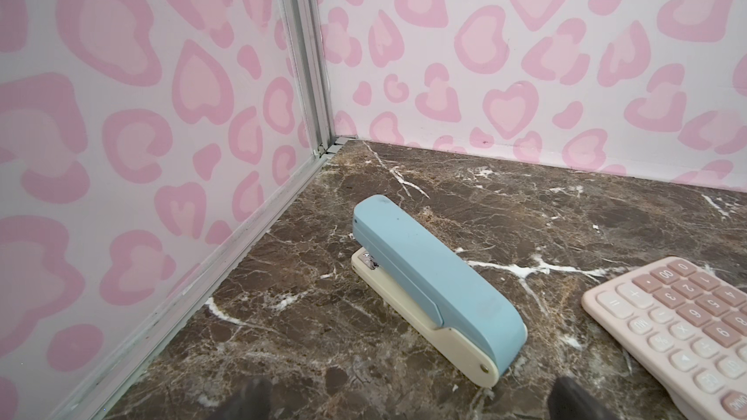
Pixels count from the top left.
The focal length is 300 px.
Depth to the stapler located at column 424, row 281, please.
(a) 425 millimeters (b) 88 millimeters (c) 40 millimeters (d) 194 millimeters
d
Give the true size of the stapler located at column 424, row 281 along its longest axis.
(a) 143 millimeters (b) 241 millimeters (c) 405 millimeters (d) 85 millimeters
a
